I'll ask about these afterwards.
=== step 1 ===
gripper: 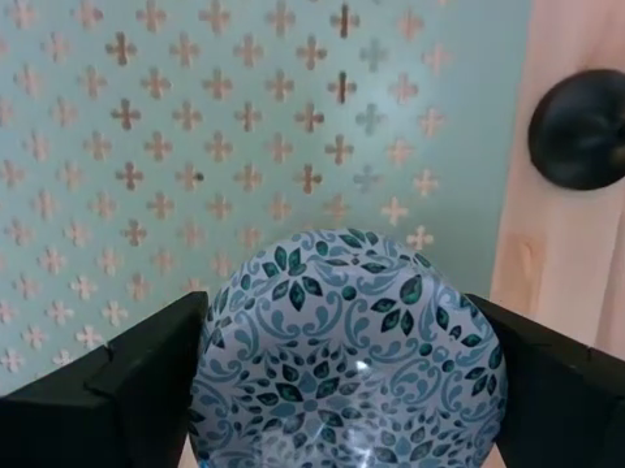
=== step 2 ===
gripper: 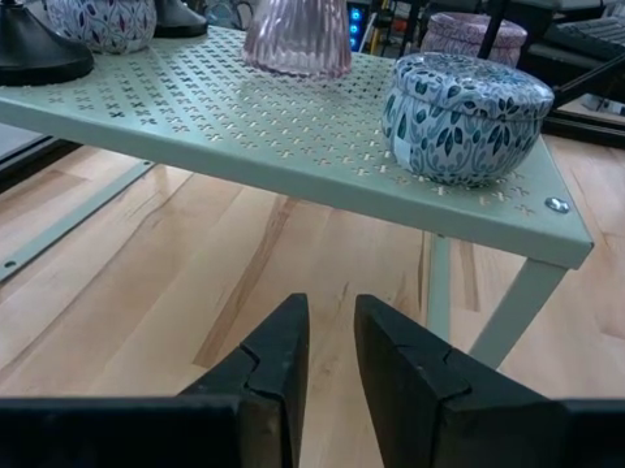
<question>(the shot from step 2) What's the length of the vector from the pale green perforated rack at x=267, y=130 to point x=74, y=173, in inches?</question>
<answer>10.3</answer>
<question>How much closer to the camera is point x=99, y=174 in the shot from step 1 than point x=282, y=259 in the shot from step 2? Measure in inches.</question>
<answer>6.9</answer>
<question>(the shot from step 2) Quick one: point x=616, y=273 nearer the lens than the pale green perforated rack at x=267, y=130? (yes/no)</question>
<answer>no</answer>
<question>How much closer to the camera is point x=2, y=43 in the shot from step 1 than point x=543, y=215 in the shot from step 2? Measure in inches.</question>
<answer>1.3</answer>
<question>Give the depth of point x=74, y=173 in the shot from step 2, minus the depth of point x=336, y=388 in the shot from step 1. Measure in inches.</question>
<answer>11.0</answer>
